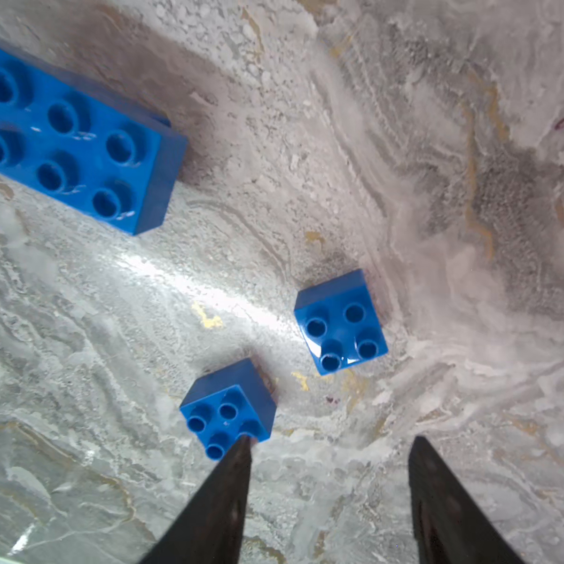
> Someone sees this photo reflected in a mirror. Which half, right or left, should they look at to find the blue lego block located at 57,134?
Right.
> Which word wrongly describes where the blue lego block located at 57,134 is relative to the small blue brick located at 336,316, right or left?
Right.
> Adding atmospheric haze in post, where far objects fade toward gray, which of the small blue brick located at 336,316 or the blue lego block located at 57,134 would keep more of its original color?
The blue lego block.
